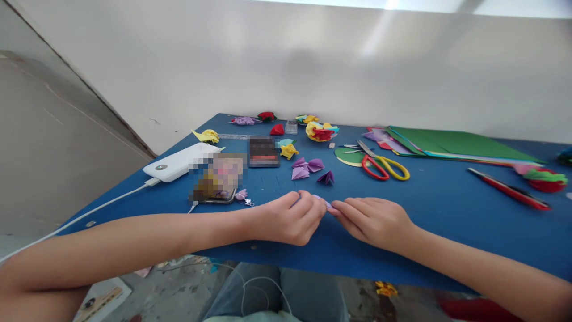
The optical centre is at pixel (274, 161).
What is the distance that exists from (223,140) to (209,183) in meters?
0.22

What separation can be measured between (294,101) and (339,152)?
373 mm

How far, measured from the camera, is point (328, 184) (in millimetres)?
307

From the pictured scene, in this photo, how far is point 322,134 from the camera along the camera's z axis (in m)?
0.42

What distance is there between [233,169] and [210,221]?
0.543 feet

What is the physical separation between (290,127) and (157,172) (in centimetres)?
43.6

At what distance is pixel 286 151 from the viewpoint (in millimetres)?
367

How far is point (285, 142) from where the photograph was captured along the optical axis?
395 millimetres

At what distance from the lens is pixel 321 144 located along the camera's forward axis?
450 mm

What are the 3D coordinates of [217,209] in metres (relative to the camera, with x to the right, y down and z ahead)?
(-0.098, 0.110, 0.242)

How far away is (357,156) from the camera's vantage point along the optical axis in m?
0.40

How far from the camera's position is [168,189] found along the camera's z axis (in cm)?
26.2

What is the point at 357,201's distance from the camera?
202mm

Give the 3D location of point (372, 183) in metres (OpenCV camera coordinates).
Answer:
(0.226, 0.068, 0.326)

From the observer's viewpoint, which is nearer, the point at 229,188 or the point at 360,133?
the point at 229,188

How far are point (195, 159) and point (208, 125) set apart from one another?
0.931 feet

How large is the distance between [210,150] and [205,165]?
0.185 ft

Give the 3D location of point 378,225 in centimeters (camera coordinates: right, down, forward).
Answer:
(12.4, 10.1, 16.8)

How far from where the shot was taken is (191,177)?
287mm
